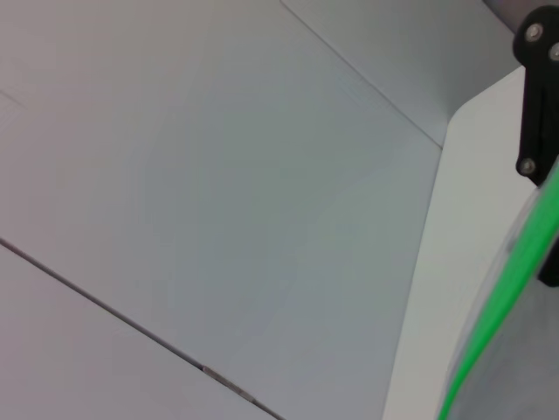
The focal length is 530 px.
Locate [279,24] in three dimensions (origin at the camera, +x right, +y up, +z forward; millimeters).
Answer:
(5, 187, 533)

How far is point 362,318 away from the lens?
1.541 ft

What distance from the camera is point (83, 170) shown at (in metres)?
0.376

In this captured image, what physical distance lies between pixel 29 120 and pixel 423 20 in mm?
504

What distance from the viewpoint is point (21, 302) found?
0.327 m

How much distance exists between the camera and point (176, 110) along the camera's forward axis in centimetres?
43.4

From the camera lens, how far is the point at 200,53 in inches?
18.37

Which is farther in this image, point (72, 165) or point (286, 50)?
point (286, 50)

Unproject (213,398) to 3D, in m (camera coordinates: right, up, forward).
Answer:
(-0.042, -0.130, 0.373)

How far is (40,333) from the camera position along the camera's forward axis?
32.7 cm

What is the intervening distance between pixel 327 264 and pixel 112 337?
0.197 meters

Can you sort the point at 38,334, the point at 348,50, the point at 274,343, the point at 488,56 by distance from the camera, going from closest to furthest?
the point at 38,334 < the point at 274,343 < the point at 348,50 < the point at 488,56

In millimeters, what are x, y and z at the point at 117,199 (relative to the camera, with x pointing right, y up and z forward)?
(-112, 9, 382)

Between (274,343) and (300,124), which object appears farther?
(300,124)

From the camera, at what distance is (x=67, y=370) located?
0.329 m

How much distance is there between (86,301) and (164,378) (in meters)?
0.073

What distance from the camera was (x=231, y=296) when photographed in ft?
1.331

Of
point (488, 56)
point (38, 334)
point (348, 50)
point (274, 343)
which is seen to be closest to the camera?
point (38, 334)

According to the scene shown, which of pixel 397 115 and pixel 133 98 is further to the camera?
pixel 397 115

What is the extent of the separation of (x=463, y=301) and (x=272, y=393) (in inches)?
6.78

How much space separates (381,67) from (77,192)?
0.377 metres

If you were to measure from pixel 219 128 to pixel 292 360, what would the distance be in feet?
0.654

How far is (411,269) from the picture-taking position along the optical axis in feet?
1.719
